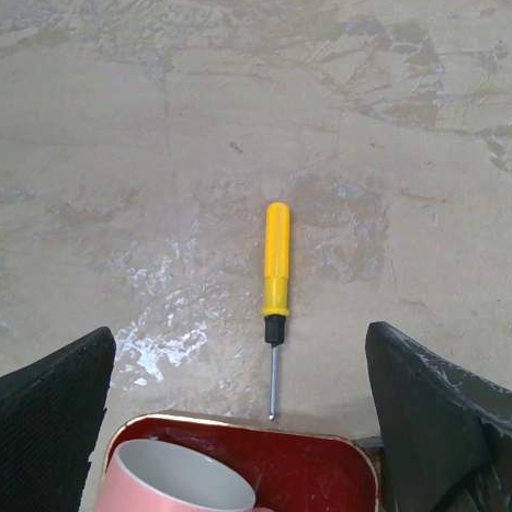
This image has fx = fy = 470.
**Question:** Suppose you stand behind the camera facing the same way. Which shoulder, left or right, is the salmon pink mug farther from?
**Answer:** Right

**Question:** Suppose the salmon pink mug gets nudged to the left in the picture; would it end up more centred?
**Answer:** No

